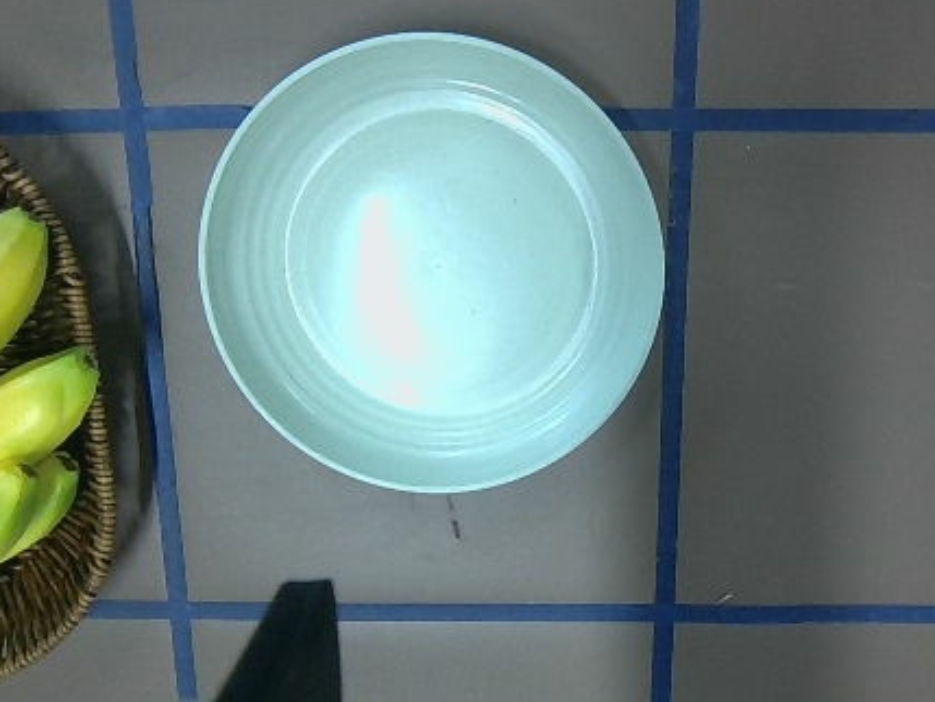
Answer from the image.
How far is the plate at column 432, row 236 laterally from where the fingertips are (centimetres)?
left: 7.8 cm
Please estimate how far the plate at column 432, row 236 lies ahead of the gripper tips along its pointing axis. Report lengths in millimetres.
301 mm
